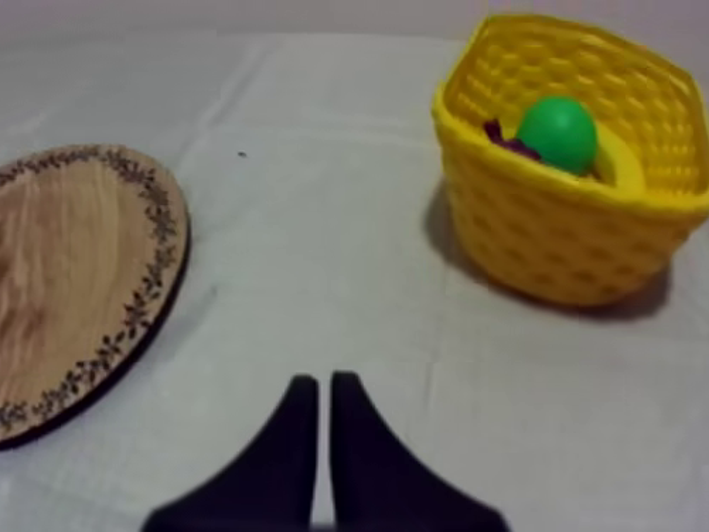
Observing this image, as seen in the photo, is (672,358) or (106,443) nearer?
(106,443)

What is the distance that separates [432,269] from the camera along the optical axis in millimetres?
357

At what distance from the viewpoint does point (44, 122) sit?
1.657 feet

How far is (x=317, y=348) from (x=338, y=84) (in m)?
0.306

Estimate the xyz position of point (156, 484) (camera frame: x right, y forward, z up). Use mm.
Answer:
(-103, 256, -114)

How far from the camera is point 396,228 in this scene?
0.384 metres

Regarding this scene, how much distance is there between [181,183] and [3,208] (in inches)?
6.71

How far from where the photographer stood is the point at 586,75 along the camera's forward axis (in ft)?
1.337

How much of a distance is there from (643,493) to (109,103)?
1.879 ft

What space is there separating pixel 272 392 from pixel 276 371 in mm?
14

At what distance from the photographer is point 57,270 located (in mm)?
358

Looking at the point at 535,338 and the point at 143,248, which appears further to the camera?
the point at 143,248

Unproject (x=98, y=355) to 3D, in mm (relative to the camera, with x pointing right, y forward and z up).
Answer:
(-153, 302, -54)

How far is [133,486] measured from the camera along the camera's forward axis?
0.255 metres

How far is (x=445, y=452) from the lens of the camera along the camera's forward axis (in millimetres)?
271

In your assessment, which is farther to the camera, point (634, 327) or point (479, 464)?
point (634, 327)

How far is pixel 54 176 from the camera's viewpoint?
1.419ft
